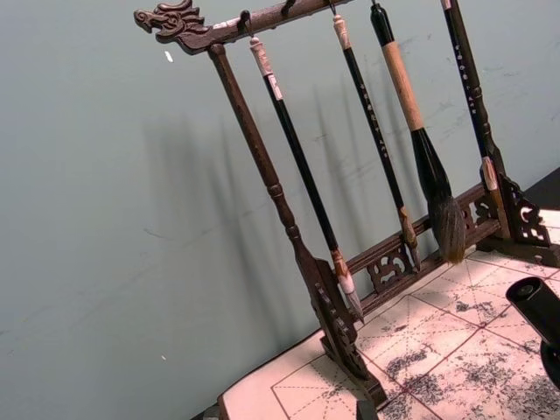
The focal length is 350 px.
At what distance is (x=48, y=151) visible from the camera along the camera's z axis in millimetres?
414

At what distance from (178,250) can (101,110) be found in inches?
8.08

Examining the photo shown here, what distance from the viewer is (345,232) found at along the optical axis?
558 millimetres

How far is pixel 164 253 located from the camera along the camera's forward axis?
18.50 inches

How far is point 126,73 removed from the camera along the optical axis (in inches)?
17.13

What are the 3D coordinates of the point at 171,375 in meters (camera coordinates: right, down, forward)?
(-0.156, 0.244, 0.488)

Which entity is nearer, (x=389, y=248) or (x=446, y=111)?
(x=389, y=248)

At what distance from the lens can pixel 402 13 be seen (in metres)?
0.548

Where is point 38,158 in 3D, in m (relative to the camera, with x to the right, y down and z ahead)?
(-0.292, -0.055, 0.411)

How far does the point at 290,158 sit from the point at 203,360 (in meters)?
0.321

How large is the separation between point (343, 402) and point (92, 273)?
0.350 meters

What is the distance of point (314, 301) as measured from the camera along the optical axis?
38.0 centimetres

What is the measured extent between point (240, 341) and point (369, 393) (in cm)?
21.7

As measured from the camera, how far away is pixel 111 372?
0.459 meters

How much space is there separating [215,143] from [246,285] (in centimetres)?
21.2

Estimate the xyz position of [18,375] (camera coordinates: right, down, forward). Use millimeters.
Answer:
(-324, 211, 422)

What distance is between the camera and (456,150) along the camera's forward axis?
2.052 feet

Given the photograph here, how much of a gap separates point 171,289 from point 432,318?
1.157ft

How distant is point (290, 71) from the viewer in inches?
19.55

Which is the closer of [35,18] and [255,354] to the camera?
[35,18]

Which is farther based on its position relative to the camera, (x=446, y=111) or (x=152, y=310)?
(x=446, y=111)
